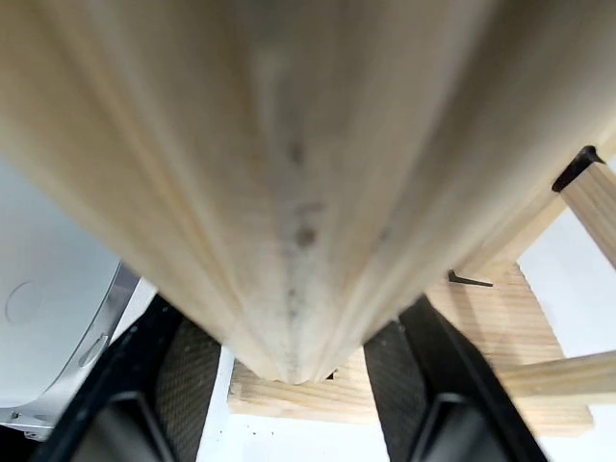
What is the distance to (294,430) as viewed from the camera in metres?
0.193

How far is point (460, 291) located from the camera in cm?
22.9

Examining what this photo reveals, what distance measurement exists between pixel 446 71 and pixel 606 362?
160 millimetres

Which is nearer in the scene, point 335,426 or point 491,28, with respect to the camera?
point 491,28

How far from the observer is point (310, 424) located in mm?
196

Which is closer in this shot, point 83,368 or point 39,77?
point 39,77

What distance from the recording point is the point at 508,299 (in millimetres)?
226

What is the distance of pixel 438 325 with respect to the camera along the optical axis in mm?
66

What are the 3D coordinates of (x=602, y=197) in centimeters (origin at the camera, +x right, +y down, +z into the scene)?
(15.5, -2.6, 14.9)

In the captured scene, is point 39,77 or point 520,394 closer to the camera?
point 39,77

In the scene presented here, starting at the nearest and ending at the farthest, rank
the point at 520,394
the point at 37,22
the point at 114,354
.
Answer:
the point at 37,22
the point at 114,354
the point at 520,394

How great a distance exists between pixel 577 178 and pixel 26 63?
227 millimetres

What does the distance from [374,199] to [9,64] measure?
4.8 centimetres

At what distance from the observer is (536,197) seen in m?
0.183

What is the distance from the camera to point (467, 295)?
0.227 m

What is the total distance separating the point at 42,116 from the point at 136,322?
44mm

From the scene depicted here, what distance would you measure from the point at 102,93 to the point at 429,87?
42 mm

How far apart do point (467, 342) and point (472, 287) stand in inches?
7.64

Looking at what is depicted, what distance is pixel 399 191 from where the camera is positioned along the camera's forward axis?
4.5 centimetres

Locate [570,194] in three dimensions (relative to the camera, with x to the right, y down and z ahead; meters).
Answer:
(0.152, -0.030, 0.166)

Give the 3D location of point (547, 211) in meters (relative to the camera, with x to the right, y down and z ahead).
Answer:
(0.155, -0.023, 0.185)

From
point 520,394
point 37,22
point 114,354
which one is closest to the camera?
point 37,22

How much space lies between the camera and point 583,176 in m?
0.160
